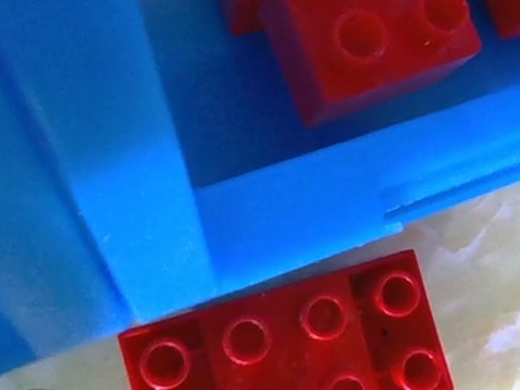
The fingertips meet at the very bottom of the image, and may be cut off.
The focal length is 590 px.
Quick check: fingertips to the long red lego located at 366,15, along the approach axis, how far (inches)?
1.2 in
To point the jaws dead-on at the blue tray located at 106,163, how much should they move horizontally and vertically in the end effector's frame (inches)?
0.7 in left, 1.9 in up
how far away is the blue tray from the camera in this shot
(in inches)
2.2 in
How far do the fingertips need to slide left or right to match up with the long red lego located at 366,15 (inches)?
0.4 in right
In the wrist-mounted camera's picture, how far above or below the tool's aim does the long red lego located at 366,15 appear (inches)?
2.0 in up
